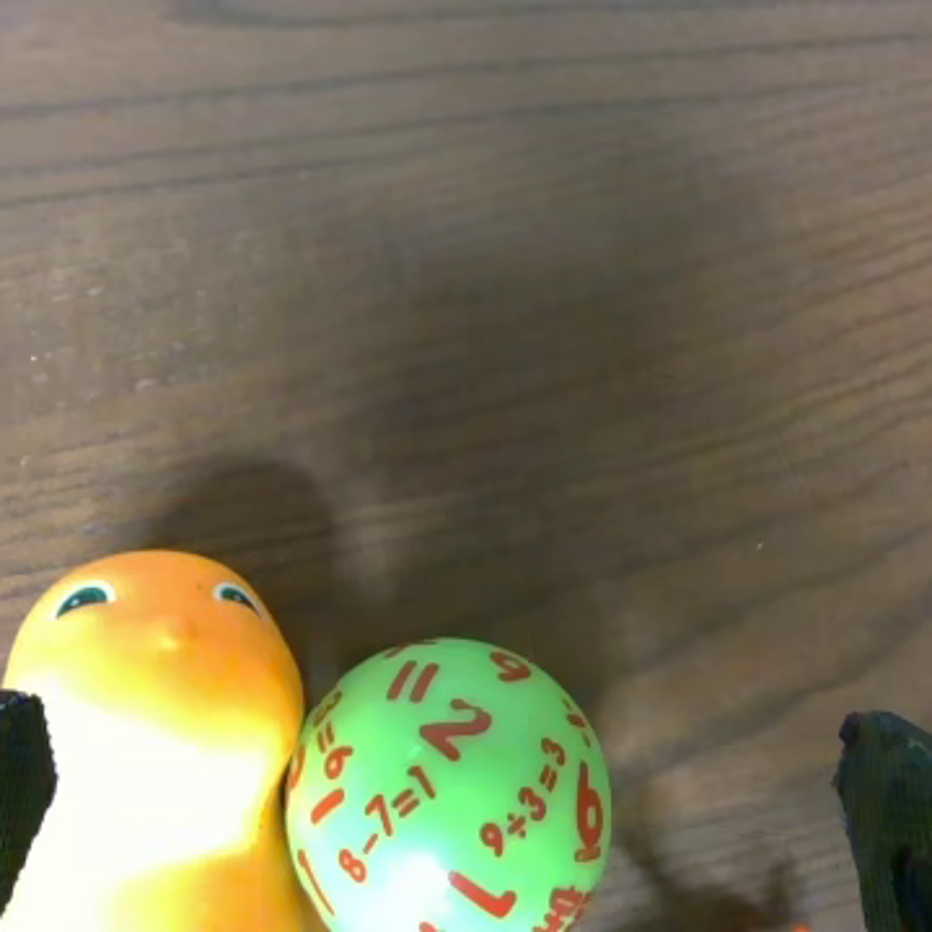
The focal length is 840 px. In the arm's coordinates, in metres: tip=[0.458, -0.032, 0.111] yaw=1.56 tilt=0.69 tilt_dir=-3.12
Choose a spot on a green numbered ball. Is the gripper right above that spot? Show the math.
Green numbered ball: at (449, 798)
Going straight down, the gripper lands at: (445, 741)
Error right in the picture ≈ 0.000 m
Error up in the picture ≈ -0.009 m
Picture right, in the arm's axes = (cos(yaw), sin(yaw)) = (cos(1.56), sin(1.56)) = (0.011, 1.000)
Picture up, in the arm's axes = (-sin(yaw), cos(yaw)) = (-1.000, 0.011)
Move = error right * picture right + error up * picture up = 0.000 * (0.011, 1.000) + (-0.009) * (-1.000, 0.011) = (0.009, 0.000) m
New position = tip + move = (0.458, -0.032) + (0.009, 0.000) = (0.467, -0.032) m
Distance to move = sqrt(0.009^2 + 0.000^2) = 0.009 m
Lined up (within 0.02 m)? 0.009 < 0.02, so yes
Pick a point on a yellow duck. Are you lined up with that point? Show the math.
Yellow duck: at (154, 661)
Going straight down, the gripper lands at: (445, 741)
Error right in the picture ≈ -0.053 m
Error up in the picture ≈ 0.013 m
Picture right, in the arm's axes = (cos(yaw), sin(yaw)) = (cos(1.56), sin(1.56)) = (0.011, 1.000)
Picture up, in the arm's axes = (-sin(yaw), cos(yaw)) = (-1.000, 0.011)
Move = error right * picture right + error up * picture up = -0.053 * (0.011, 1.000) + 0.013 * (-1.000, 0.011) = (-0.014, -0.053) m
New position = tip + move = (0.458, -0.032) + (-0.014, -0.053) = (0.444, -0.085) m
Distance to move = sqrt((-0.014)^2 + (-0.053)^2) = 0.055 m
Lined up (within 0.02 m)? 0.055 >= 0.02, so no
